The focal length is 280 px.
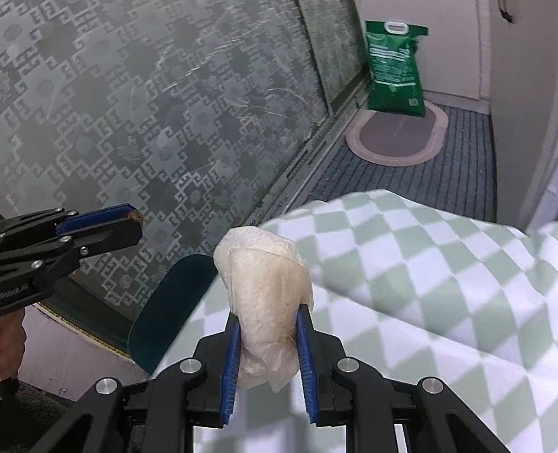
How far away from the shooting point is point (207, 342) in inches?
3.58

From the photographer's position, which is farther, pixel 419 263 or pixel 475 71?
pixel 475 71

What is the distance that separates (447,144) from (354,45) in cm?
63.9

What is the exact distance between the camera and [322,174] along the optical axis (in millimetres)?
957

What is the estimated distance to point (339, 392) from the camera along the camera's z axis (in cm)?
6.8

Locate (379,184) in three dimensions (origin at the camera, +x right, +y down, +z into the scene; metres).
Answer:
(0.321, -0.135, 0.856)

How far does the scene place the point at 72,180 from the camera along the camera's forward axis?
1.128ft

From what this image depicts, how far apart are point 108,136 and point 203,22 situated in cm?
30.6

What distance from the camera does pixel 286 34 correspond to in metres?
0.658

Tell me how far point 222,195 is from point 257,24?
44.6cm

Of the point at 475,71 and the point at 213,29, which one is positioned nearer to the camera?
the point at 213,29

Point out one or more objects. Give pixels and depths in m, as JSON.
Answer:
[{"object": "crumpled tissue wad", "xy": [262, 292], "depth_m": 0.108}, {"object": "green-and-white checked cloth", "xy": [453, 297], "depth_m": 0.143}]

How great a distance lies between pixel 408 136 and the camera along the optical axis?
97.3cm

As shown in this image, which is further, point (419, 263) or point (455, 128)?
point (455, 128)

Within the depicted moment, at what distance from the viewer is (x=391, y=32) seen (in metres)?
0.909

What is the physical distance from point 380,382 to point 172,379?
60mm

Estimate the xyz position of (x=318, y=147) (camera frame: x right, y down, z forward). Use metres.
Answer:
(0.134, -0.271, 0.928)

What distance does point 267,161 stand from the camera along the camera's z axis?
74.4cm
